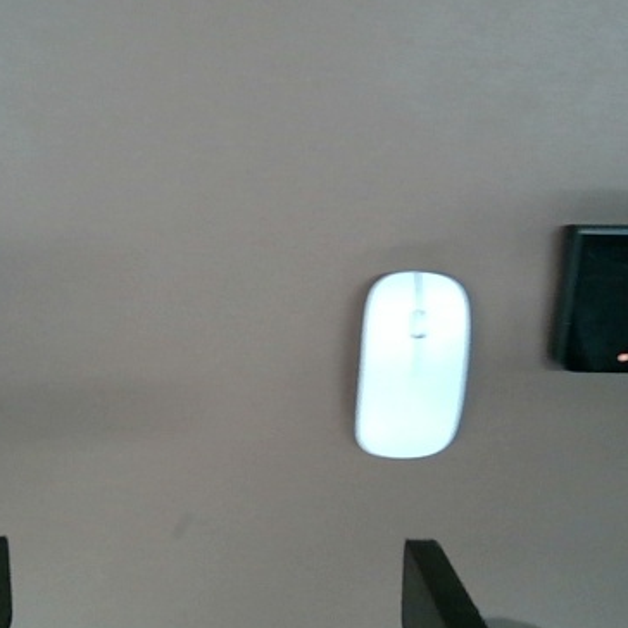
wrist-cam gripper alignment to the mouse (centimeters; count right and down as positive): [10, -2]
forward end effector travel left to the mouse (centimeters): 21
